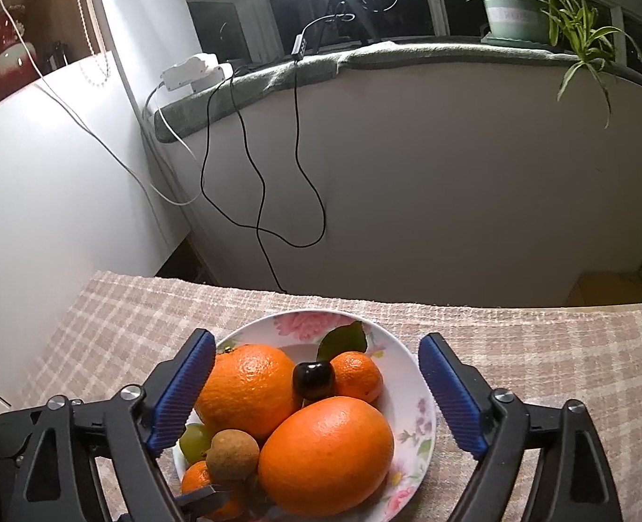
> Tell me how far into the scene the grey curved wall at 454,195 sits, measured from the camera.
17.6 inches
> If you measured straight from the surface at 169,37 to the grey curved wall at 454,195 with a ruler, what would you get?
30.9 inches
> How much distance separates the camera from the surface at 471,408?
2.7 inches
